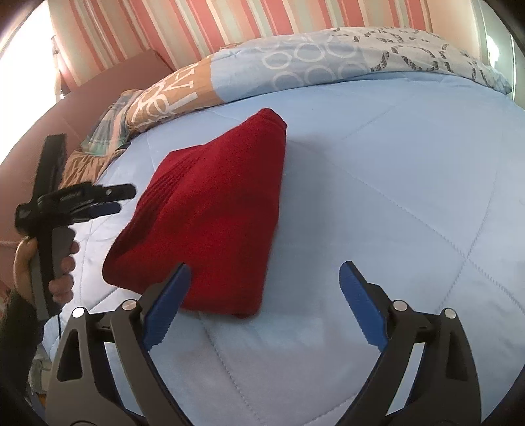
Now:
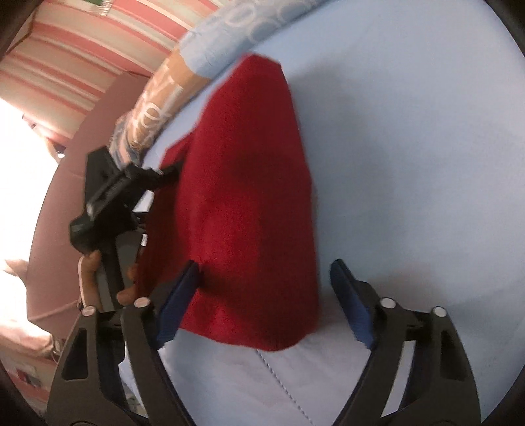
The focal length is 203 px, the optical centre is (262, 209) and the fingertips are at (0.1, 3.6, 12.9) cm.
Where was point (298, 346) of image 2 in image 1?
[238, 327]
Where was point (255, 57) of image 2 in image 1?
[270, 113]
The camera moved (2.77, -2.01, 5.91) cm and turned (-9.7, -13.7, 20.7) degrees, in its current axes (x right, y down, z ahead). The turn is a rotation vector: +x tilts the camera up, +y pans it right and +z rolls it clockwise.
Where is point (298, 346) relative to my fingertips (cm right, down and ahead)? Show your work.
Match in image 1: (238, 327)
Lens distortion: too large to triangulate
Depth ≈ 11.3 cm
Right of the camera ≈ 2.4 cm
Down from the camera ≈ 9.4 cm
From the fingertips = (right, down, depth) − fingertips = (2.4, 9.4, 11.3) − (0.1, 3.6, 12.9) = (2.3, 5.8, -1.6) cm
Is that point where the fingertips would close? no
